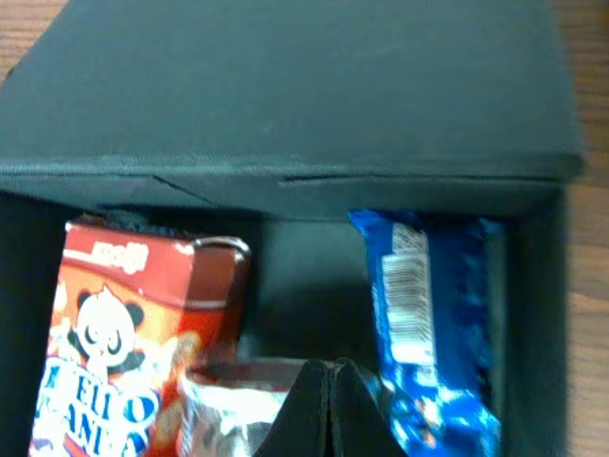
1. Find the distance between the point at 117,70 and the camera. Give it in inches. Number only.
6.5
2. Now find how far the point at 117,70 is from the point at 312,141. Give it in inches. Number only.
3.4
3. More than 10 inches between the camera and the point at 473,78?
No
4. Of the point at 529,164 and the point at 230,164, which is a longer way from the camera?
point at 230,164
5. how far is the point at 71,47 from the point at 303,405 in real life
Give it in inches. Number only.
6.9
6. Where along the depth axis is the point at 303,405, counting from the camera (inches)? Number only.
2.9
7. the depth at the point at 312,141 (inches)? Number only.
5.1
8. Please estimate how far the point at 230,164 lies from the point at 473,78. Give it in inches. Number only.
3.0
